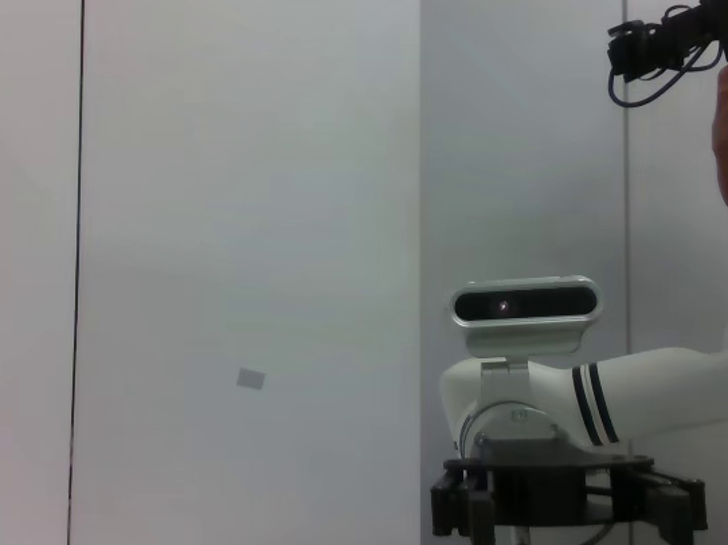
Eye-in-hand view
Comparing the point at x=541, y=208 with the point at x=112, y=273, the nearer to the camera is the point at x=112, y=273.
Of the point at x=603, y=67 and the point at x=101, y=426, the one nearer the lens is the point at x=101, y=426.
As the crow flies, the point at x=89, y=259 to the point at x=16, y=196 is 10.8 cm.
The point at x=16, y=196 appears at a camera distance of 79.7 cm.
